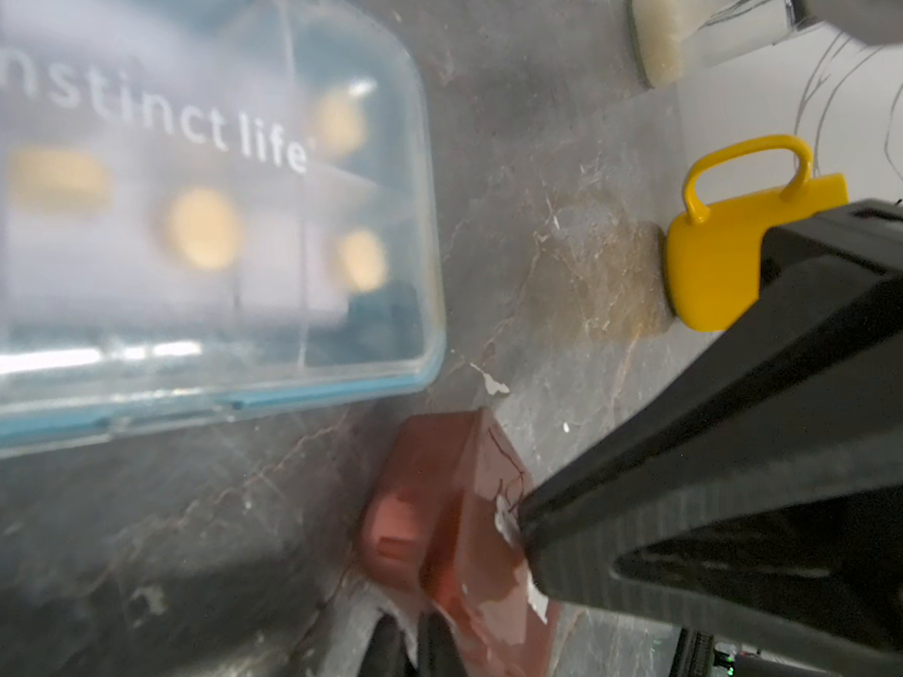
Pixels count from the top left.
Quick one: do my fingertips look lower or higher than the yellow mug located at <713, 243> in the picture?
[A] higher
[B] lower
[B] lower
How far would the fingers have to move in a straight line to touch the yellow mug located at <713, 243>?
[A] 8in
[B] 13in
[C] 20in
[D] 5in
[B] 13in
